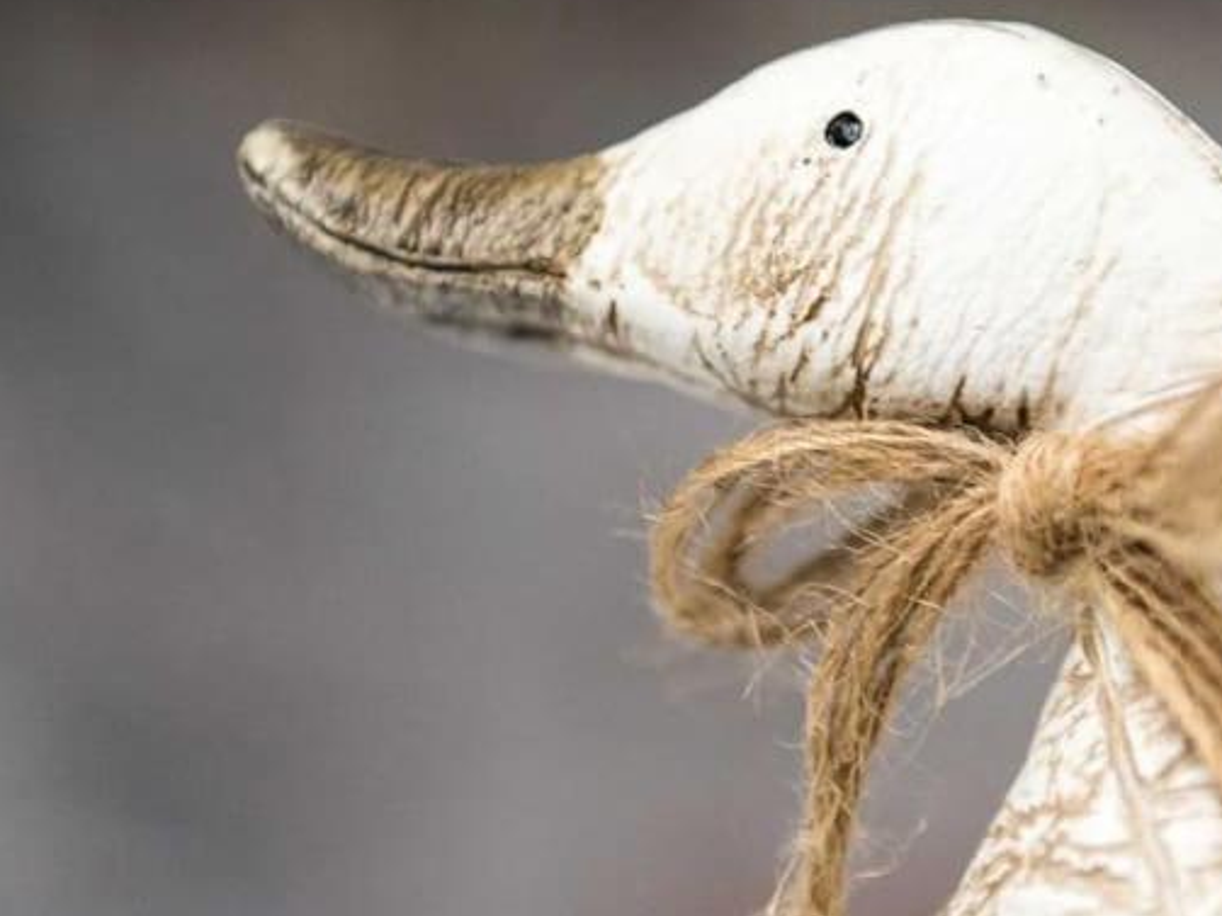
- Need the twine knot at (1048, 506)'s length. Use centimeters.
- About 1.0 cm.
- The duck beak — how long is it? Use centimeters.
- About 2.7 cm.
